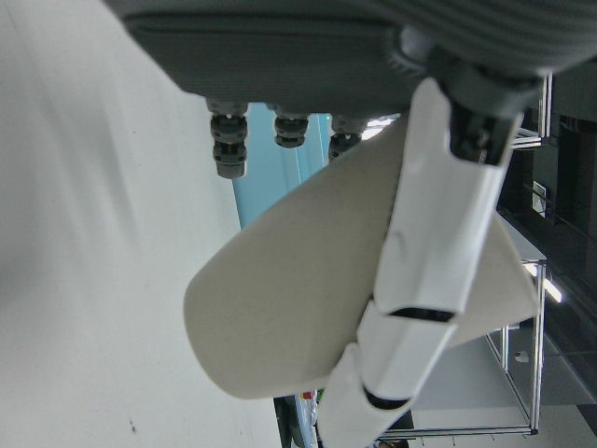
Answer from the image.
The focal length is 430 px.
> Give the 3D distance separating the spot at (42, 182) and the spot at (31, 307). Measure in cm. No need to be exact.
approximately 6 centimeters
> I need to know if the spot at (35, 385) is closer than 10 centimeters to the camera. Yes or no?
no
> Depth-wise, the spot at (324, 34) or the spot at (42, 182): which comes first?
the spot at (324, 34)
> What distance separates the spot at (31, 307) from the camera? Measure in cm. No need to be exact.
approximately 20 centimeters
